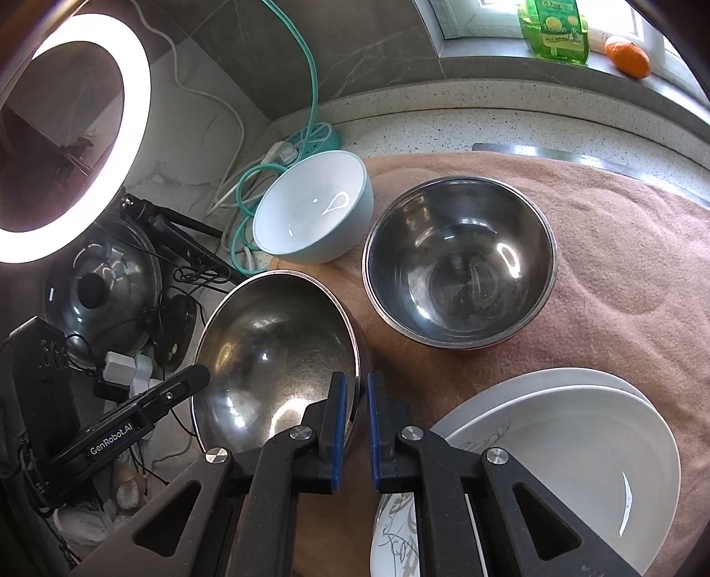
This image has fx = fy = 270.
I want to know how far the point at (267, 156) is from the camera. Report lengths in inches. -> approx. 13 inches
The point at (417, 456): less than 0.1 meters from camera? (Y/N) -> Y
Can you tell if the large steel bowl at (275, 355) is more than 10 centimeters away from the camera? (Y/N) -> Y
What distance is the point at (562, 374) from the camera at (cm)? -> approx. 12 centimeters
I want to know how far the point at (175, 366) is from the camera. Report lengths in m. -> approx. 0.36 meters
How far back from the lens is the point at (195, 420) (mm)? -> approx. 166 millimeters
